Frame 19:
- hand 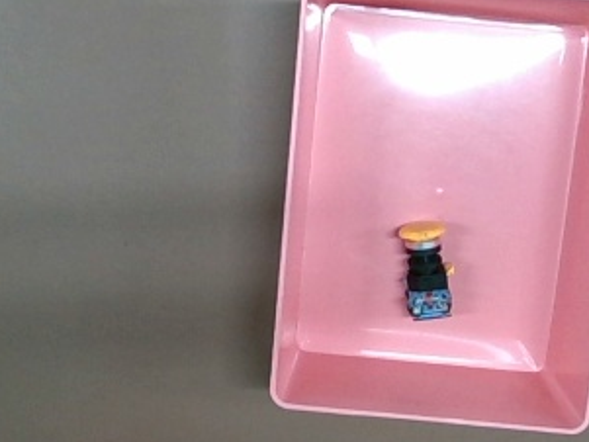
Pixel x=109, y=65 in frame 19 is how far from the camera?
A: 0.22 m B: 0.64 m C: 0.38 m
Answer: B: 0.64 m
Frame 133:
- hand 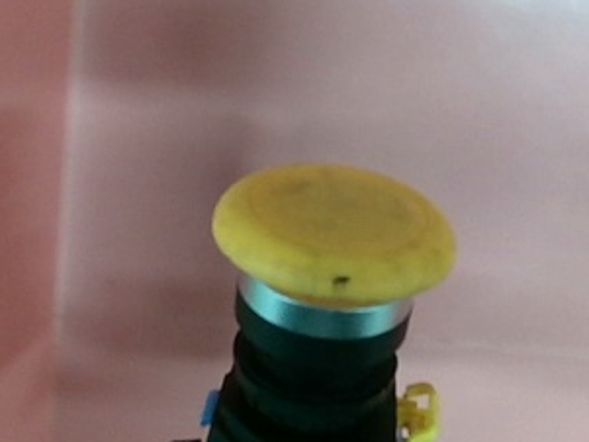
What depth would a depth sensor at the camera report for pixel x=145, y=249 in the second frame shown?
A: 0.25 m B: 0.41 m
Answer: A: 0.25 m
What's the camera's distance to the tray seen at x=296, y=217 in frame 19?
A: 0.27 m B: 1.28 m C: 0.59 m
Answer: C: 0.59 m
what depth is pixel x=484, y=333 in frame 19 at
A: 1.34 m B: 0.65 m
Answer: B: 0.65 m
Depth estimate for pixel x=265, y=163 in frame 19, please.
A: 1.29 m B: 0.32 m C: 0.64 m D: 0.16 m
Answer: C: 0.64 m
